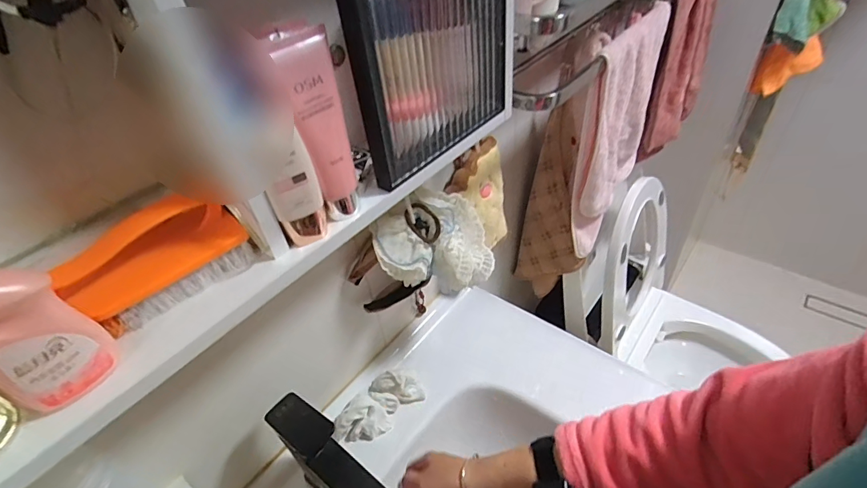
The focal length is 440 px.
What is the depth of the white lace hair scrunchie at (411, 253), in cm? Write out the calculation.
Edges: (374, 252), (493, 252)
Real size parallel to the image plane ≈ 16.3 cm
Apparent size = 493 - 374 = 119 px
Distance = focal length × real size / apparent size = 440 × 16.3 / 119 = 60.3 cm
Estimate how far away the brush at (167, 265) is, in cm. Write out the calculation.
Edges: (70, 305), (234, 216)
Real size parallel to the image plane ≈ 14.2 cm
Apparent size = √((234 - 70)² + (305 - 216)²) = 187 px
Distance = focal length × real size / apparent size = 440 × 14.2 / 187 = 33.4 cm
